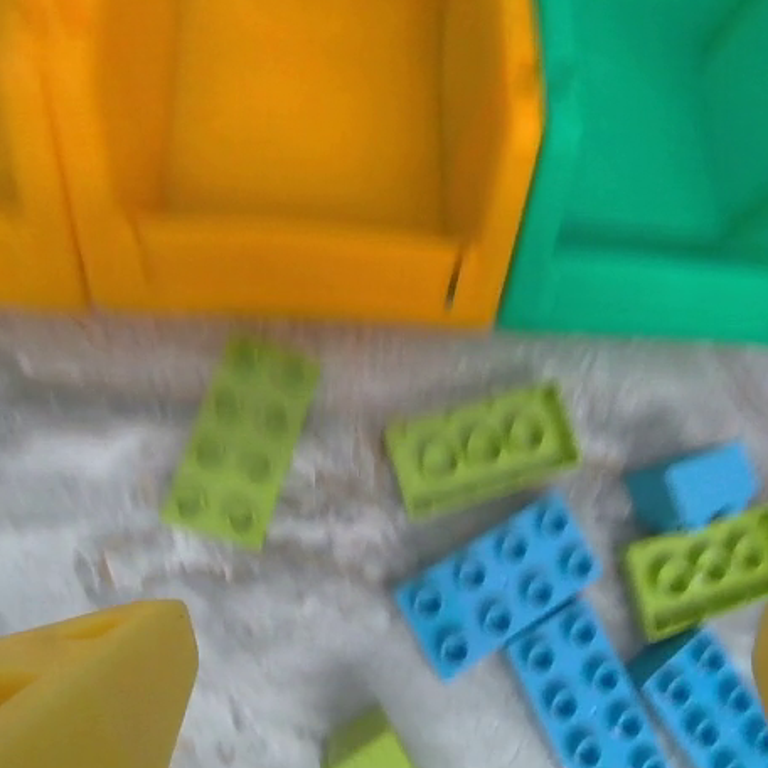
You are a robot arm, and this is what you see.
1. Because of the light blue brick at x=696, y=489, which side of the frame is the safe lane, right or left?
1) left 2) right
1) left
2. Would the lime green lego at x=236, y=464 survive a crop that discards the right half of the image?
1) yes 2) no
1) yes
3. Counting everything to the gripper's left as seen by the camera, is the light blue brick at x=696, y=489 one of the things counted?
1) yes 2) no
2) no
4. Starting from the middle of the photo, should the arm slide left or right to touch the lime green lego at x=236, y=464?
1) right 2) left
2) left
